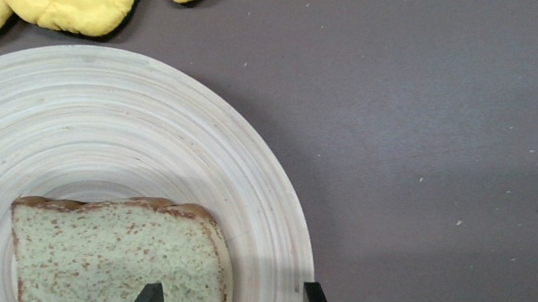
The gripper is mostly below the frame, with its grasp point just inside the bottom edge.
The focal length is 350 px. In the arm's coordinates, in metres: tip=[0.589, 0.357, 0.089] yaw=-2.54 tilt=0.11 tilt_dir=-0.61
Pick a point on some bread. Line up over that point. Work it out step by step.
Bread: pixel (101, 268)
Going straight down, the gripper lands at: (242, 260)
Offset right in the image: about -0.093 m
Offset up in the image: about -0.004 m
Image right, in the arm's axes = (cos(yaw), sin(yaw)) = (cos(-2.54), sin(-2.54)) = (-0.824, -0.566)
Image up, in the arm's axes = (-sin(yaw), cos(yaw)) = (0.566, -0.824)
Move = offset right * image right + offset up * image up = -0.093 * (-0.824, -0.566) + (-0.004) * (0.566, -0.824) = (0.074, 0.056) m
Target = tip + move = (0.589, 0.357) + (0.074, 0.056) = (0.663, 0.413) m
Length of the move = sqrt(0.074^2 + 0.056^2) = 0.093 m
Lined up already (within 0.02 m)? 0.093 >= 0.02, so no
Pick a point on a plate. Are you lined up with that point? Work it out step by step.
Plate: pixel (128, 135)
Going straight down, the gripper lands at: (242, 260)
Offset right in the image: about -0.075 m
Offset up in the image: about 0.084 m
Image right, in the arm's axes = (cos(yaw), sin(yaw)) = (cos(-2.54), sin(-2.54)) = (-0.824, -0.566)
Image up, in the arm's axes = (-sin(yaw), cos(yaw)) = (0.566, -0.824)
Move = offset right * image right + offset up * image up = -0.075 * (-0.824, -0.566) + 0.084 * (0.566, -0.824) = (0.109, -0.027) m
Target = tip + move = (0.589, 0.357) + (0.109, -0.027) = (0.698, 0.330) m
Length of the move = sqrt(0.109^2 + (-0.027)^2) = 0.112 m
Lined up (within 0.02 m)? 0.112 >= 0.02, so no
